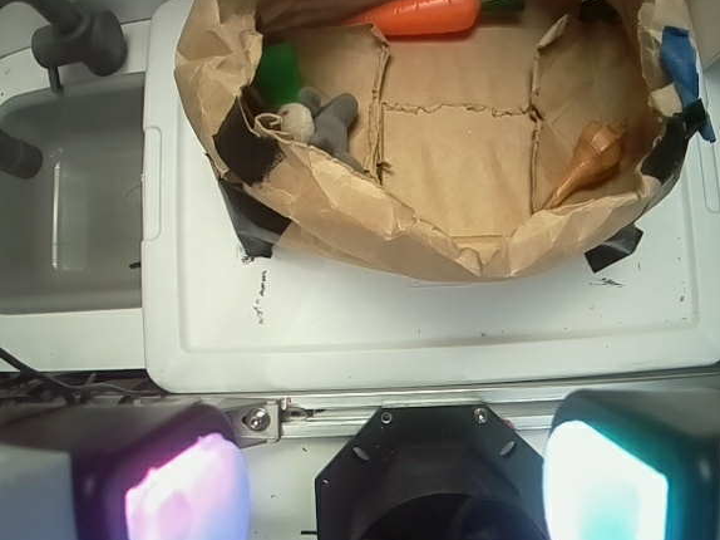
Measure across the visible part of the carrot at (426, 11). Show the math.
Actual span ~ 9.5 cm
Endpoints: (346, 23), (481, 4)
Span in the image = sqrt((481 - 346)**2 + (23 - 4)**2) = 136 px
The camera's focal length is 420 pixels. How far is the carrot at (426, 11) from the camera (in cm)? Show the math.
Depth = focal length * actual span / span in the image = 420 * 9.5 / 136 = 29.3 cm
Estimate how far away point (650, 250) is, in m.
0.284
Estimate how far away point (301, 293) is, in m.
0.285
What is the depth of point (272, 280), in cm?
28.6
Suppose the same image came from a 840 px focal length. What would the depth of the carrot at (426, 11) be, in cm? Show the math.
Depth = focal length * actual span / span in the image = 840 * 9.5 / 136 = 58.7 cm
